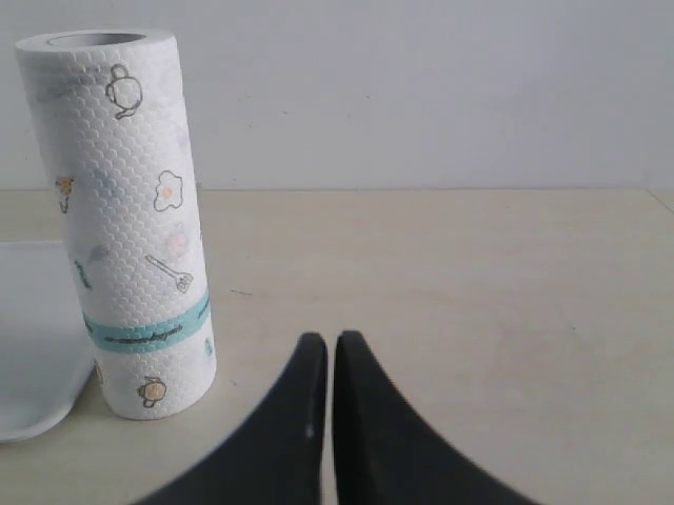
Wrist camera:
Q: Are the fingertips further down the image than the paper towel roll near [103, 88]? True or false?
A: True
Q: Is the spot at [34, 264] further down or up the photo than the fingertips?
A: Up
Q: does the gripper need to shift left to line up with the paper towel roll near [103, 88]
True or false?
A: True
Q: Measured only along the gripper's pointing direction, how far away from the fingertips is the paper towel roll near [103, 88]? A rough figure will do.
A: 17 cm
